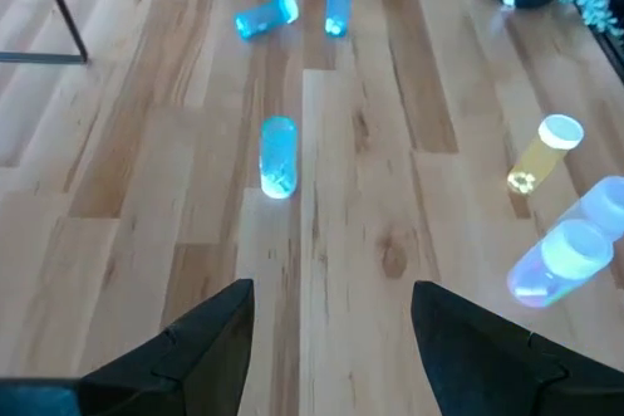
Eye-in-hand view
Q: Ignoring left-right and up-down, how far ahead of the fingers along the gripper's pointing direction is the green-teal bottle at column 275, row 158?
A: 178 millimetres
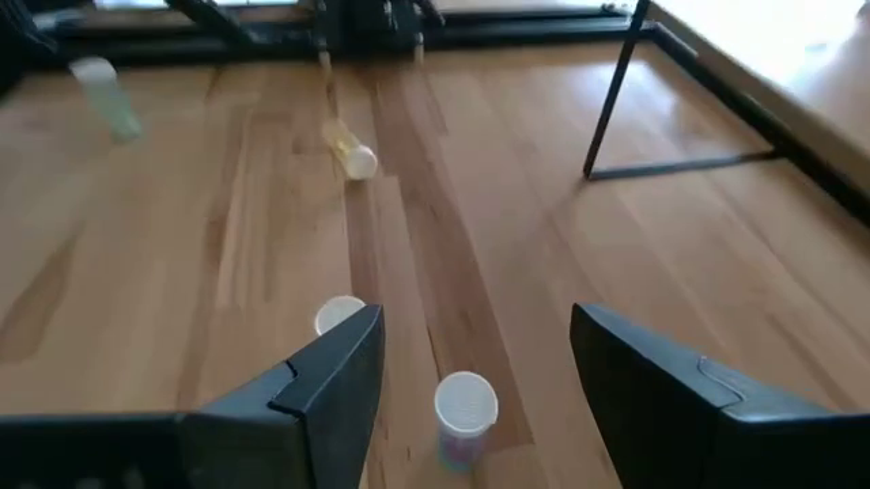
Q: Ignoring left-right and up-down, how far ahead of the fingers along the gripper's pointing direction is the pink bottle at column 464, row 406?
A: 52 millimetres
